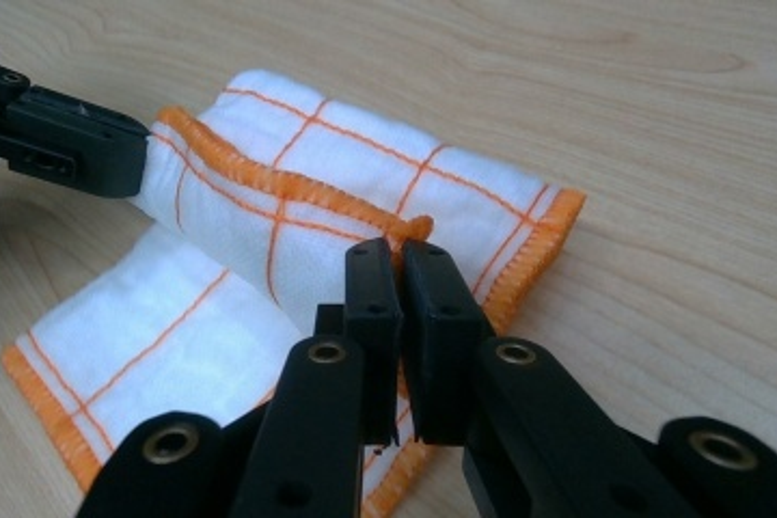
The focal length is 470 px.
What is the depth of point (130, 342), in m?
0.164
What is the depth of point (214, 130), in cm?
16.9
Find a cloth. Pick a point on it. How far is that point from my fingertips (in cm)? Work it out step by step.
Where the fingertips would meet: at (383, 286), depth ≈ 11.2 cm
Cloth: at (281, 173), depth ≈ 11.1 cm
Forward = object depth - fingertip depth = 11.1 - 11.2 = -0.1 cm
Right of the fingertips ≈ -2.4 cm
Down from the fingertips ≈ -2.7 cm
Distance = √(forward² + right² + down²) = √((-0.1)² + (-2.4)² + (-2.7)²) = 3.6 cm
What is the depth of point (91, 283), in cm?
18.5
